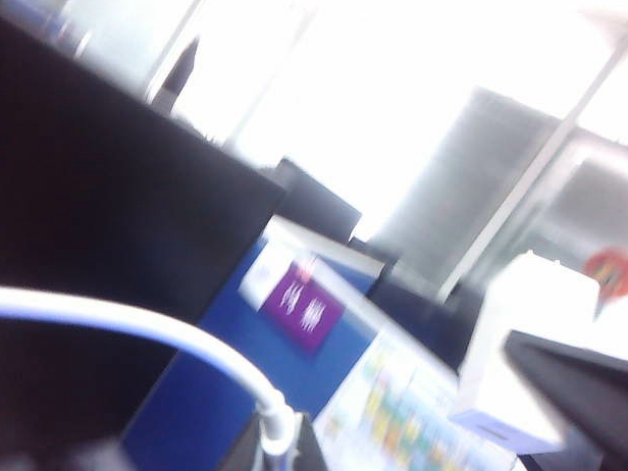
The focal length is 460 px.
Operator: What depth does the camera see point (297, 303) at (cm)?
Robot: 70.8 centimetres
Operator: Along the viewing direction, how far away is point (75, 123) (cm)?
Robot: 31.4 centimetres
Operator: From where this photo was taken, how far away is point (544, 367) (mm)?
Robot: 158 millimetres
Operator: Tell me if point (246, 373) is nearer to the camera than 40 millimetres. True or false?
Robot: false
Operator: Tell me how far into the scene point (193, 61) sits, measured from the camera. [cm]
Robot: 290.8 centimetres
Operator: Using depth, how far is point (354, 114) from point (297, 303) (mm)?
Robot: 1578 millimetres
